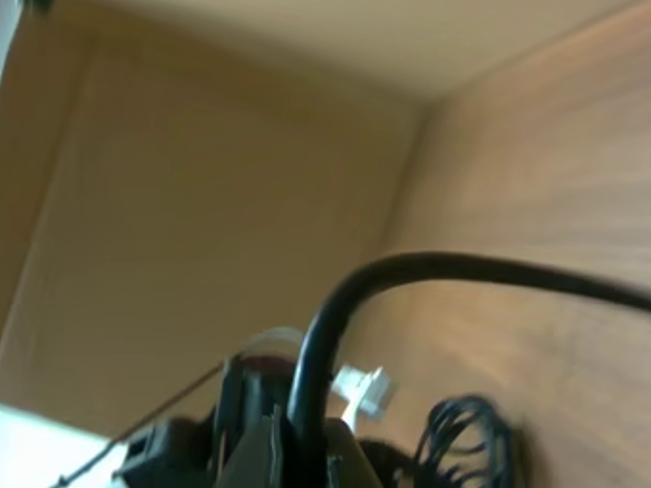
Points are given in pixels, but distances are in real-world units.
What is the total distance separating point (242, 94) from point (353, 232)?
0.324 meters

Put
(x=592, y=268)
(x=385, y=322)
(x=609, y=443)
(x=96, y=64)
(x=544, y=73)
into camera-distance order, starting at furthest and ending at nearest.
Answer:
(x=96, y=64)
(x=385, y=322)
(x=544, y=73)
(x=592, y=268)
(x=609, y=443)

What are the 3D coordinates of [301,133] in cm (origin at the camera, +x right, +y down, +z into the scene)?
(-4.5, -20.4, 113.2)

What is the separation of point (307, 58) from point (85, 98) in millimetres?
410

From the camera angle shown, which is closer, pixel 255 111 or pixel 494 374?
pixel 494 374

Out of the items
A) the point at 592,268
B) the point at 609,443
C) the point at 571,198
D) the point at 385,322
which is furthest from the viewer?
the point at 385,322

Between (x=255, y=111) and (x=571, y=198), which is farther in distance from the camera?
(x=255, y=111)

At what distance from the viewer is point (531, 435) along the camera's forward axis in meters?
0.534

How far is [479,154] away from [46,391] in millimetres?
866

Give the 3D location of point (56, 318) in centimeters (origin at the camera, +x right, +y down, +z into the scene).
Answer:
(-49.2, 13.6, 112.0)

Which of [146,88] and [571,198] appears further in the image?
[146,88]

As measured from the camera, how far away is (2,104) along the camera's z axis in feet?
3.554

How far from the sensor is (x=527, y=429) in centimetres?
54.3

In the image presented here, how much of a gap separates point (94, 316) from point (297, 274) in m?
0.378

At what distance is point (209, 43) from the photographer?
1.107m

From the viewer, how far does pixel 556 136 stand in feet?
2.157

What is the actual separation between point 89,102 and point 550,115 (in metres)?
0.801

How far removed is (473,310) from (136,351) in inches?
26.46

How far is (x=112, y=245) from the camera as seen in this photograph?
1119 mm

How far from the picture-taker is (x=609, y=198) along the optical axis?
537 mm

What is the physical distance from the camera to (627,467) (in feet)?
1.384

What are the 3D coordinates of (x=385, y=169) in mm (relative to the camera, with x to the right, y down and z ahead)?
(111, -139, 1154)

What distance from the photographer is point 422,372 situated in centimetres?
79.6
